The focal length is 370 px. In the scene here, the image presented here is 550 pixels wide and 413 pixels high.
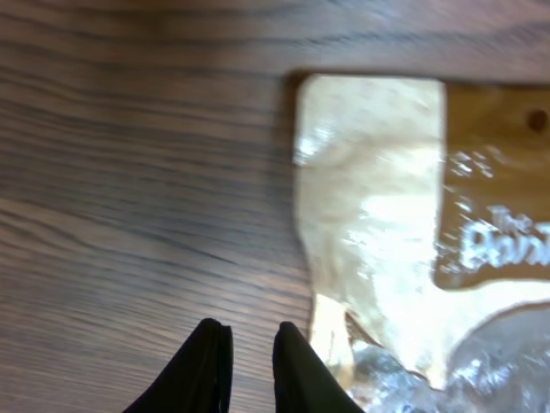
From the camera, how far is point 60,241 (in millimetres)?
151

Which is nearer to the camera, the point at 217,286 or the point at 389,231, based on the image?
the point at 389,231

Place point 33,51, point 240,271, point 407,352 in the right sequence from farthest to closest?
point 240,271
point 407,352
point 33,51

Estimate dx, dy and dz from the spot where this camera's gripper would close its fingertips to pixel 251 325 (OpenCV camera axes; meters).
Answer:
(-0.004, 0.023, 0.084)

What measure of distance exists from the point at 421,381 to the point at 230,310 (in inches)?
3.39

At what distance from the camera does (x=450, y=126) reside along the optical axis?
11.7 cm

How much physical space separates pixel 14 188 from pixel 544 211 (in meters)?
0.19

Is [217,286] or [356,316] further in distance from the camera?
[217,286]

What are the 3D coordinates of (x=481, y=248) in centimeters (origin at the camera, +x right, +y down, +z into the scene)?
(6.6, 1.3, 12.4)

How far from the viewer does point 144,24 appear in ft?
0.39

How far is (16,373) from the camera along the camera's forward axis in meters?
0.18

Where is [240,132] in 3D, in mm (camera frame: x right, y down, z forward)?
(-13, -27, 138)

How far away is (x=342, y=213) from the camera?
121mm

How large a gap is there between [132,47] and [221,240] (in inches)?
3.17

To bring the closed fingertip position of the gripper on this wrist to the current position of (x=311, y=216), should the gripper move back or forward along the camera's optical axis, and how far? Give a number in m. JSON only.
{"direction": "forward", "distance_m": 0.029}

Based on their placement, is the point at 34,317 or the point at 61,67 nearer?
the point at 61,67

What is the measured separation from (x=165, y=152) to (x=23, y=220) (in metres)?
0.07

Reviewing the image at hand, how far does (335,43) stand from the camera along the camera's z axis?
5.01 inches

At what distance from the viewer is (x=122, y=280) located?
16.3 cm

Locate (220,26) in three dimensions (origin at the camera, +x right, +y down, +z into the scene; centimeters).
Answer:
(-1.8, -5.9, 12.2)

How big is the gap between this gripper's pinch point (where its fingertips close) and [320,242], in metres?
0.05

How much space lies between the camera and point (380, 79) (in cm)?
11.4

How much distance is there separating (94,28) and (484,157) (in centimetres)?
13.1

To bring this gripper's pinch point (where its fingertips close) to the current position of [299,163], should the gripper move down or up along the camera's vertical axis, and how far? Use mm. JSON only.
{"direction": "up", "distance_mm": 47}

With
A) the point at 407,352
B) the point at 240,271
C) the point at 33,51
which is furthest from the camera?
the point at 240,271

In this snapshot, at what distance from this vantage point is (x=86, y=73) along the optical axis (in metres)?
0.12

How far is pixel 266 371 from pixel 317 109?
14.1 cm
